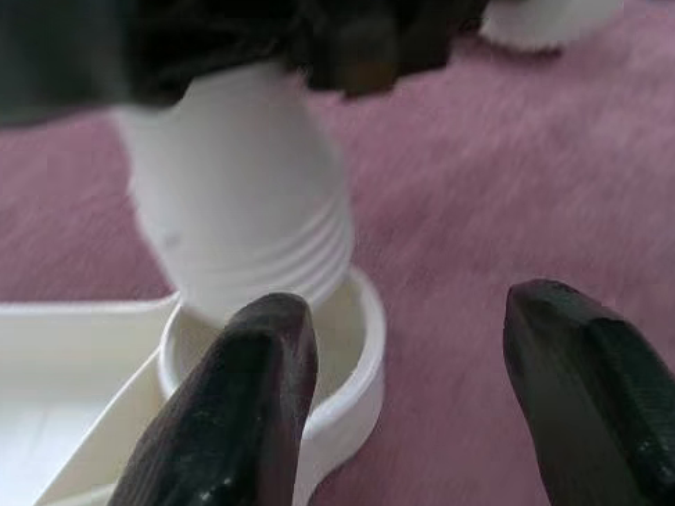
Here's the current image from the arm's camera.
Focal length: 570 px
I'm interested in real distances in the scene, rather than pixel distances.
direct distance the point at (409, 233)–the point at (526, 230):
6 centimetres.
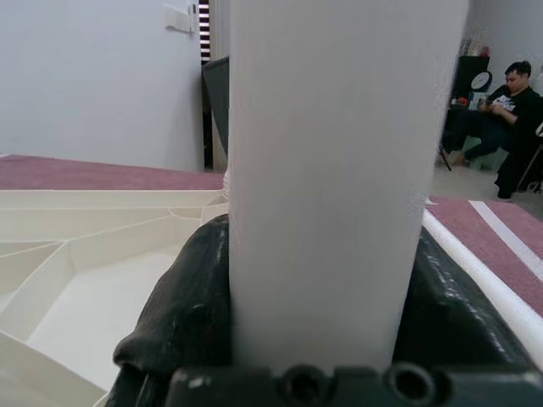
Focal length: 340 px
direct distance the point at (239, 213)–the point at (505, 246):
42 centimetres.
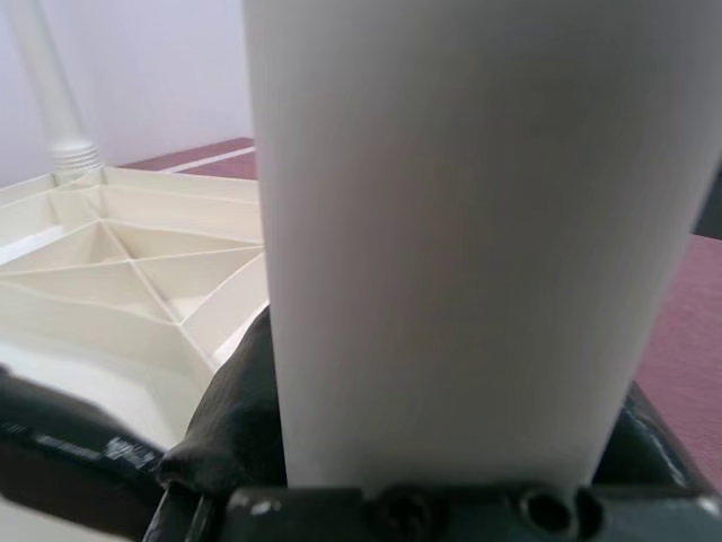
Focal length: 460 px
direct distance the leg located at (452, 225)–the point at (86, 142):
53 centimetres.
